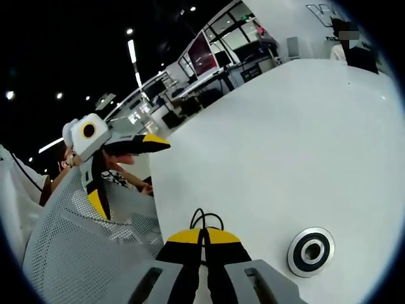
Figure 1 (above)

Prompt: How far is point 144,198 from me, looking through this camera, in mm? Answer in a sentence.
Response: It's 263 mm away.

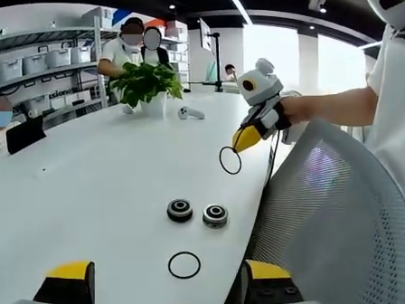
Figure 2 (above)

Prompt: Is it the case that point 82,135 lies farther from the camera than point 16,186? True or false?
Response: true

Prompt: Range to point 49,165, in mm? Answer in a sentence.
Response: I'd say 473 mm.

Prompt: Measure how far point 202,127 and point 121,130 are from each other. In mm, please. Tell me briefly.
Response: Best guess: 347 mm.

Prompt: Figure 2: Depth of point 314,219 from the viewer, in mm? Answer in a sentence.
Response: It's about 217 mm away.

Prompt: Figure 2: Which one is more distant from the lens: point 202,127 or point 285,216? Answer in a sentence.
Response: Point 202,127 is farther.

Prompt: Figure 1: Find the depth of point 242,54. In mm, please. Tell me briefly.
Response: 2260 mm or so.

